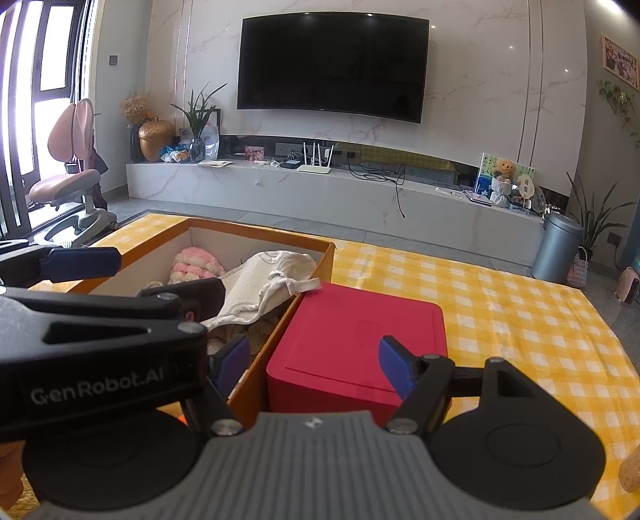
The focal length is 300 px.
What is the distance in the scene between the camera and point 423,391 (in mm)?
71

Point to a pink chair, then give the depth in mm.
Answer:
(68, 176), 1081 mm

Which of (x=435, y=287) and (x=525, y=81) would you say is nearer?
(x=435, y=287)

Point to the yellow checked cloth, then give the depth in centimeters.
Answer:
(500, 304), 41.6 centimeters

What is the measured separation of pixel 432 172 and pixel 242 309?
1.659 m

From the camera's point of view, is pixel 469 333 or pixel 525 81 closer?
pixel 469 333

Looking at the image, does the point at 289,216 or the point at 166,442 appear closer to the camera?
the point at 166,442

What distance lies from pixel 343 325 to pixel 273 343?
0.049m

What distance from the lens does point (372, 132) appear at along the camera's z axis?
5.191ft

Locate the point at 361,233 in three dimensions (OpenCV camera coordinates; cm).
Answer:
(24.5, -19.9, 159.5)

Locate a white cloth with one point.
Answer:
(264, 284)

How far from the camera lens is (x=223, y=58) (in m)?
1.548

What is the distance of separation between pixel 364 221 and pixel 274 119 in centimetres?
85.4

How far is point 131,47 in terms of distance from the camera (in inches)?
60.11

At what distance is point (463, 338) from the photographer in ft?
1.142

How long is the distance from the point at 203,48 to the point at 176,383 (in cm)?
225.6

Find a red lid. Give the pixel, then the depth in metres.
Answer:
(360, 336), 0.191 metres

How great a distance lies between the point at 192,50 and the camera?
61.17 inches

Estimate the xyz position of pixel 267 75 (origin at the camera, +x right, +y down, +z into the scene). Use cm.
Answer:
(-28.2, -114.3, 148.0)

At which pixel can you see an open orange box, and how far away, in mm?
(260, 234), 337 mm

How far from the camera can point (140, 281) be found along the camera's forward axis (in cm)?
29.7

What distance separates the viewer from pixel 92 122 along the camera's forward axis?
106.9cm
